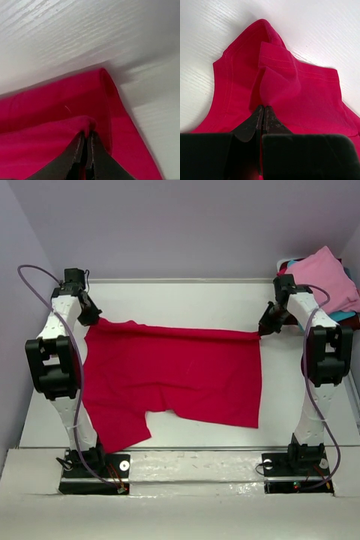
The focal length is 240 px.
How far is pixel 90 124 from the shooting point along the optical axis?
0.574 feet

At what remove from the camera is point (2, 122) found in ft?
0.681

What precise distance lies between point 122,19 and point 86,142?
7.7 centimetres

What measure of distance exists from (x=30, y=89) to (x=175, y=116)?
115mm

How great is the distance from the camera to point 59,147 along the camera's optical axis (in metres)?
0.197

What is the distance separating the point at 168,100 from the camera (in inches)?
6.72

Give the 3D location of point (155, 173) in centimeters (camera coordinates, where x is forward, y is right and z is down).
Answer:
(21.1, 5.9, 7.6)

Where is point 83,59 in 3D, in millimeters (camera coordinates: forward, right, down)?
(169, -5, -21)

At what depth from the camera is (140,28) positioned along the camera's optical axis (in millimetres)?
147

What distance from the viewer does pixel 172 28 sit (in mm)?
143

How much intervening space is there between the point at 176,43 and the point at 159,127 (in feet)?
0.230

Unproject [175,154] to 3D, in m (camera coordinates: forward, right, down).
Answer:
(0.198, 0.073, 0.055)

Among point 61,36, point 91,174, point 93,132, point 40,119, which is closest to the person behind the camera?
point 91,174

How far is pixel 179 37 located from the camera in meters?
0.144

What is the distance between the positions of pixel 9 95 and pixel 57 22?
83mm

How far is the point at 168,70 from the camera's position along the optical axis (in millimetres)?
158

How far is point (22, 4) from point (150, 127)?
0.422ft

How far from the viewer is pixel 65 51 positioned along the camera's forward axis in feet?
0.554

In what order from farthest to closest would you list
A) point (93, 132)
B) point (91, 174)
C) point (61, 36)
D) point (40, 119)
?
1. point (40, 119)
2. point (61, 36)
3. point (93, 132)
4. point (91, 174)

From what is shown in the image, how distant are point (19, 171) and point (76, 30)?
0.490ft

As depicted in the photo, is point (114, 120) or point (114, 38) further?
point (114, 120)

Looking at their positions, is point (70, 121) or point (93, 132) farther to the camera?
point (70, 121)

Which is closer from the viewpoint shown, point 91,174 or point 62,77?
point 91,174
